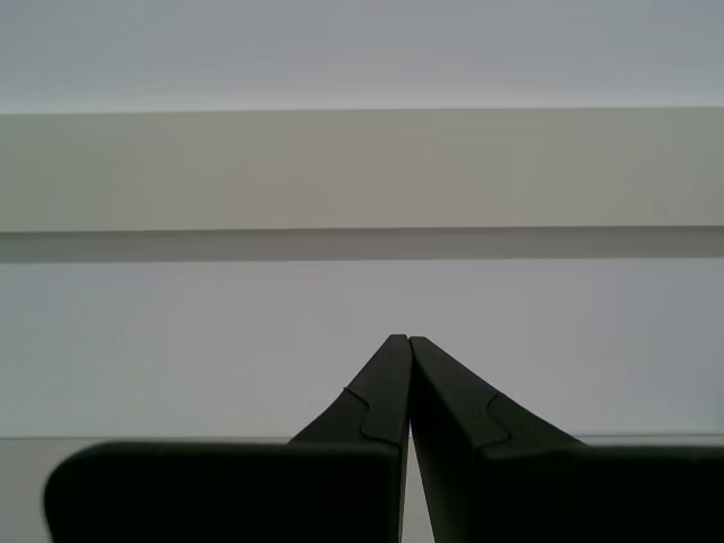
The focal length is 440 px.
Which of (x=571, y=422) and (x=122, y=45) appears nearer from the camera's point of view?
(x=122, y=45)

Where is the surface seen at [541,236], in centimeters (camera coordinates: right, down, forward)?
(18.1, -3.9, 45.8)

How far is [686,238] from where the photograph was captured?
0.45m

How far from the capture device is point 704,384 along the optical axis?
19.62 inches

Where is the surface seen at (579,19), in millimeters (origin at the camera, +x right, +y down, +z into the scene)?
(185, -223, 380)

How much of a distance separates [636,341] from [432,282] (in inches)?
9.52

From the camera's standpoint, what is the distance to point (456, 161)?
0.41 m

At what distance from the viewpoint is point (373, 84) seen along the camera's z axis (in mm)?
399

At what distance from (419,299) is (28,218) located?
40.4 cm

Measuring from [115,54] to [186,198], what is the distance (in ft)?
0.46

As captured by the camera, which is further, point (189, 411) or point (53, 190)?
point (189, 411)

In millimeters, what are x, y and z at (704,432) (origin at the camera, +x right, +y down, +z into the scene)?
(401, 190, 518)

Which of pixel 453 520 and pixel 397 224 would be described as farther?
pixel 397 224

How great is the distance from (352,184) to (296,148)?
6.1 cm

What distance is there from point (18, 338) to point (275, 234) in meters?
0.33

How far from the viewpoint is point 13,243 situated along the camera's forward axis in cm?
46.6

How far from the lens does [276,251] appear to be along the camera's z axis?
467 mm

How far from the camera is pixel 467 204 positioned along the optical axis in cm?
41.8

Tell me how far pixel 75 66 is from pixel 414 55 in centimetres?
31.0

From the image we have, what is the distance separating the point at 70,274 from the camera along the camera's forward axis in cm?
47.6

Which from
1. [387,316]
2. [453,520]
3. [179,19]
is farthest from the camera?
[387,316]

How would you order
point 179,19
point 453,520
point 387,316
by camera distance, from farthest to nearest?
point 387,316 → point 179,19 → point 453,520

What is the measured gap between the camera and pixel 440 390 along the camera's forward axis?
74 millimetres
